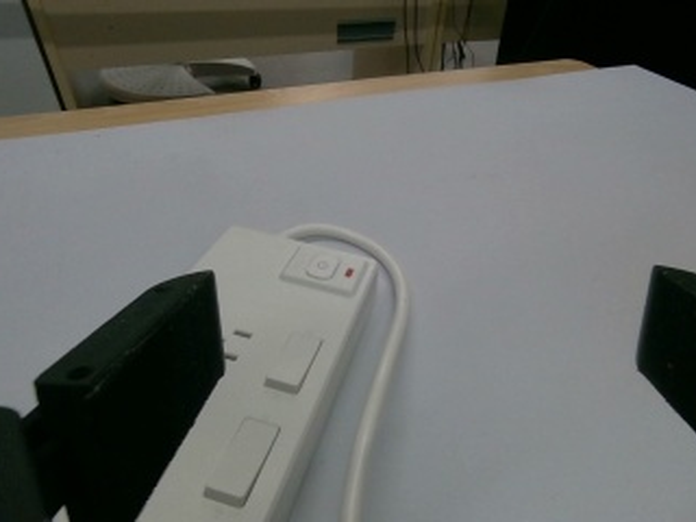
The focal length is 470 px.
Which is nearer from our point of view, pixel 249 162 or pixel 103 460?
pixel 103 460

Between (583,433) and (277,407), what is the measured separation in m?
0.135

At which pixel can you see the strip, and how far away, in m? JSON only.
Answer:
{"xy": [275, 368], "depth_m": 0.191}

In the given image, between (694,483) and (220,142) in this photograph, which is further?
(220,142)

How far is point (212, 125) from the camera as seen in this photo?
0.419m

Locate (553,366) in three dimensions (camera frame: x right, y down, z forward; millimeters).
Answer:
(104, 53, 231)

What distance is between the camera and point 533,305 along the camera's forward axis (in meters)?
0.263

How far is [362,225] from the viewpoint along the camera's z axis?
315 mm

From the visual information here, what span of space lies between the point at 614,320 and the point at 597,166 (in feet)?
0.644

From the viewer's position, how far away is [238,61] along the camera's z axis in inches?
78.55

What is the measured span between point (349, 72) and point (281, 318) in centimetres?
175.9

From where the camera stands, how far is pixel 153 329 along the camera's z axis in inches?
3.00

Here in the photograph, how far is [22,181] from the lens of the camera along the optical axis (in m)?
0.336

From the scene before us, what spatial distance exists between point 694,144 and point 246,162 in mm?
435

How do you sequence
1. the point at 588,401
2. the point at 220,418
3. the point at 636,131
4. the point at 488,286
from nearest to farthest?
the point at 220,418 → the point at 588,401 → the point at 488,286 → the point at 636,131

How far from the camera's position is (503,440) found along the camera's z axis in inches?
7.84

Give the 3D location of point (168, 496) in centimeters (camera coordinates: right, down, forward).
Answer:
(-5.7, 7.5, 15.4)

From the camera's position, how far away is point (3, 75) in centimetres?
122.1
